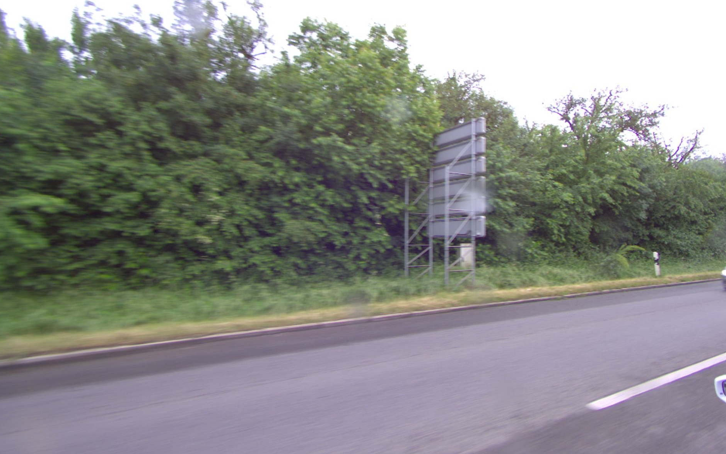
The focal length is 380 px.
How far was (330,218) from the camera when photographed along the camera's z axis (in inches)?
451

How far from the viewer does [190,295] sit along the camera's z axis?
29.0 ft

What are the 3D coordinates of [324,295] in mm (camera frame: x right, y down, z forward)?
(-923, 1577, 9055)

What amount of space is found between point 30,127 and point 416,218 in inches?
417

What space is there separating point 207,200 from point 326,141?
135 inches

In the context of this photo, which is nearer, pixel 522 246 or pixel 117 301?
pixel 117 301

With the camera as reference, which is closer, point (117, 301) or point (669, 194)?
point (117, 301)

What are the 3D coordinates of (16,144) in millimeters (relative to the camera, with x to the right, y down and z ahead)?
(-6991, -1592, 7725)

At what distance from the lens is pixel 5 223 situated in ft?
21.5

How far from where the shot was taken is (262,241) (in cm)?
1034

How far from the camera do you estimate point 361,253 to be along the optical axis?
11.4 meters

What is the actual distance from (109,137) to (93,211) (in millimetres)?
1704

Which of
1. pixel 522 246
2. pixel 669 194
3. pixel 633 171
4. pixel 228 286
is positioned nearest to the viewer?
pixel 228 286

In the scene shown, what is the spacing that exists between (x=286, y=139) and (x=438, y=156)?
16.5ft

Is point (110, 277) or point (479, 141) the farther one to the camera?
point (479, 141)

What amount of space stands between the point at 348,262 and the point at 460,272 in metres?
4.25

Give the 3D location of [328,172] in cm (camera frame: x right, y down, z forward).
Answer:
(-99, -152, 1108)

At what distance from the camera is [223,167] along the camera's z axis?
32.3ft

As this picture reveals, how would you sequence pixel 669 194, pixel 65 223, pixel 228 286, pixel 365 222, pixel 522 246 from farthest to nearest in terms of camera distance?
pixel 669 194 → pixel 522 246 → pixel 365 222 → pixel 228 286 → pixel 65 223

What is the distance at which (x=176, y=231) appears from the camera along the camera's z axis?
29.8ft

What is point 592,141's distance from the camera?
1954cm

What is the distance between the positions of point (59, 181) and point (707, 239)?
33537 mm

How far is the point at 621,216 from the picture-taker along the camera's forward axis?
21.7 metres
